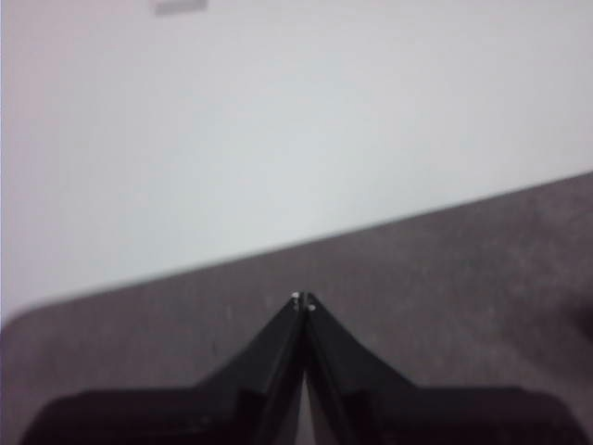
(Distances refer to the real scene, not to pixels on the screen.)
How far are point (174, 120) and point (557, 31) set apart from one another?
80.5 centimetres

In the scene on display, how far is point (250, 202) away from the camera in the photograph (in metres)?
0.829

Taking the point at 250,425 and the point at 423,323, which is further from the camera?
the point at 423,323

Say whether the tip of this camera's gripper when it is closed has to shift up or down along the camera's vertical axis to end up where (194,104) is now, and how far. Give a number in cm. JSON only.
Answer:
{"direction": "up", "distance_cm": 23.5}

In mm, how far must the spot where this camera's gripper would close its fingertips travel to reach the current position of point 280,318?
22

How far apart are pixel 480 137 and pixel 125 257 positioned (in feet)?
2.550

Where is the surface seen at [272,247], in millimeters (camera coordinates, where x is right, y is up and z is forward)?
(-63, -50, 874)

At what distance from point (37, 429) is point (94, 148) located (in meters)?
0.755

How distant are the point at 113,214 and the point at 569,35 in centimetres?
99.7

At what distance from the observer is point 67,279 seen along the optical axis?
780mm

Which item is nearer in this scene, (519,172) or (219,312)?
(219,312)

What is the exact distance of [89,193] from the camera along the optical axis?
0.741 metres

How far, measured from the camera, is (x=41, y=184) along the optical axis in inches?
28.18

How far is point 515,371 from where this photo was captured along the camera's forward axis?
1.585ft

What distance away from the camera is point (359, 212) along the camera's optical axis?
908 millimetres

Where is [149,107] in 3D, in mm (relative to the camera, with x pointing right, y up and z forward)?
(-261, 198, 719)

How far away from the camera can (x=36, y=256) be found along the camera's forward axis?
753mm

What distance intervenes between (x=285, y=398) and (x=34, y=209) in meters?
0.781

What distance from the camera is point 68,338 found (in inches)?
26.24

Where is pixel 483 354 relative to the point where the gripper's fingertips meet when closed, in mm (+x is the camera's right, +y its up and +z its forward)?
(219, -133, 382)

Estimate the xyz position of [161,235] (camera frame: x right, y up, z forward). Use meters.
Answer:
(-0.269, -0.024, 0.801)

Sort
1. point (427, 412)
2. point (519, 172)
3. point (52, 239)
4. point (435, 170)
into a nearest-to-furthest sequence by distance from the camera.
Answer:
1. point (427, 412)
2. point (52, 239)
3. point (435, 170)
4. point (519, 172)

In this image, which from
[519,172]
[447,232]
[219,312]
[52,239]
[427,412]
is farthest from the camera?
[519,172]

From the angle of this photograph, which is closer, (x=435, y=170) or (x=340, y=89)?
(x=340, y=89)

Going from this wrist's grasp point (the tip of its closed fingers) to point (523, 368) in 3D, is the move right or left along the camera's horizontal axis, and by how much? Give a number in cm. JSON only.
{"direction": "right", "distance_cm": 25.3}

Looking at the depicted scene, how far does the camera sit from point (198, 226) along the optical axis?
0.815m

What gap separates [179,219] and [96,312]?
21.4cm
